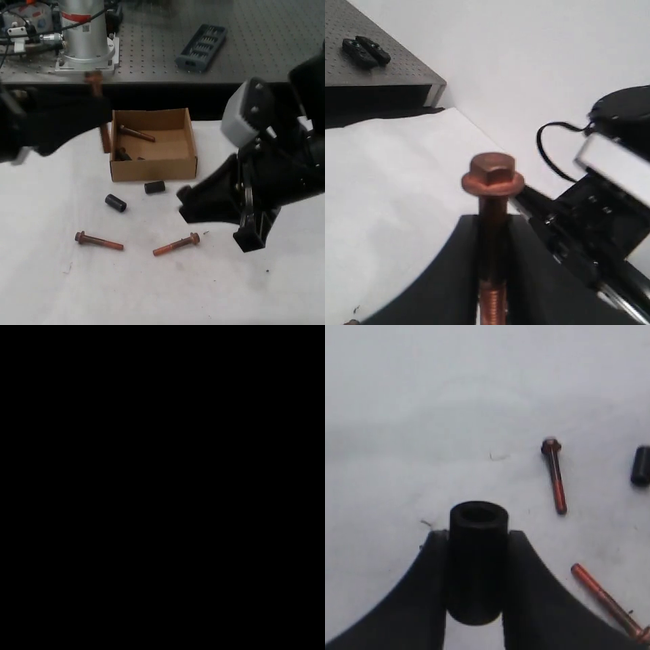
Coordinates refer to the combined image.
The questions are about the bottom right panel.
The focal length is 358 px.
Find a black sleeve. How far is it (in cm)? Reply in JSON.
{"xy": [477, 563], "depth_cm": 10.5}
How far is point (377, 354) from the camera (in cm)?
45.1
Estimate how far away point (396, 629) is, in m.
0.066
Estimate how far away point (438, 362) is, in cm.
43.2
